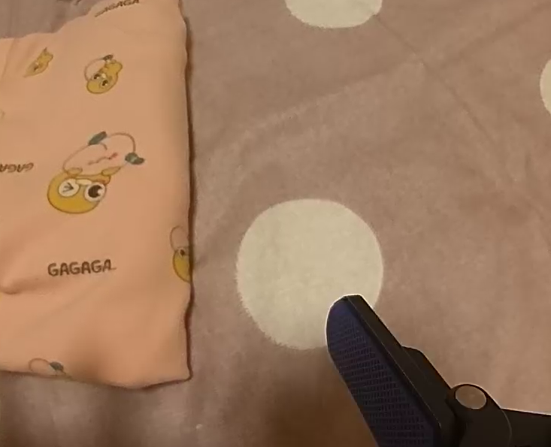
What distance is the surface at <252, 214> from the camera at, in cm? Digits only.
21.1
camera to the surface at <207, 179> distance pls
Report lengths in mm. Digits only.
222
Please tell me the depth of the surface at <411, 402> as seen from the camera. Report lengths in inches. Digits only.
3.2
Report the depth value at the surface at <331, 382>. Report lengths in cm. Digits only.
17.6
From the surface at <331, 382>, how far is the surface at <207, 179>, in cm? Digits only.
11.1
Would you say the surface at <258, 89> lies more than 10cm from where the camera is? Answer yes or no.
yes
